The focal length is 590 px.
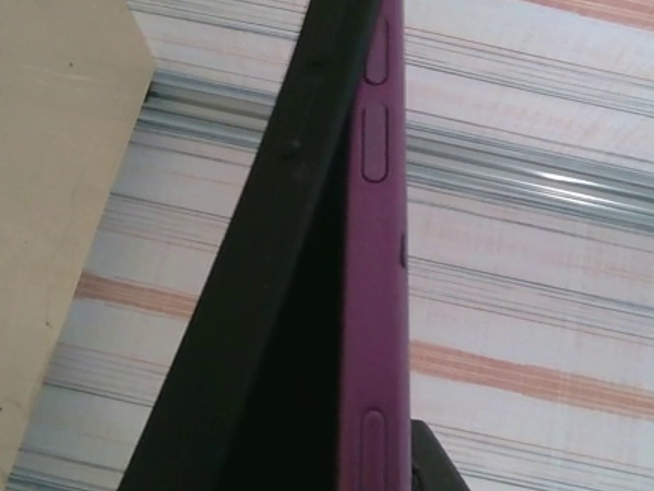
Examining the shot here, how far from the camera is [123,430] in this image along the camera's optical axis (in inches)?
26.54

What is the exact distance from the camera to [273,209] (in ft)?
0.222

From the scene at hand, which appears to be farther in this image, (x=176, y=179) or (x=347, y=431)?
(x=176, y=179)

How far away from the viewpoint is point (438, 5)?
0.520 m

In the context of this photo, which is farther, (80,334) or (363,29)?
(80,334)

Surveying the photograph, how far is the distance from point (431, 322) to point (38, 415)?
1.530 feet

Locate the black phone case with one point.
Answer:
(264, 388)

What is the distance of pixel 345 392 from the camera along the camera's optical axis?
67 millimetres

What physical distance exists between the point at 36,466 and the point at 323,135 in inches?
28.47

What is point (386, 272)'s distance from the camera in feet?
0.234

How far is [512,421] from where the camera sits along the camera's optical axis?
674 mm

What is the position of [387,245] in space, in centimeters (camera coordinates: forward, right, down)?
(7.2, 0.8, 0.0)

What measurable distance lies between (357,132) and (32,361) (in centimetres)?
60.9

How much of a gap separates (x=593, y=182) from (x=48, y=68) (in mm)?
618

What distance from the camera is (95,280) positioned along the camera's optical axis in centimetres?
72.3

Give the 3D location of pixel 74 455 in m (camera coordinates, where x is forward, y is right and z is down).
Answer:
(0.667, -0.282, 0.235)

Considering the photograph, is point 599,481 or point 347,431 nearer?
point 347,431

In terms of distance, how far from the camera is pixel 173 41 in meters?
0.675
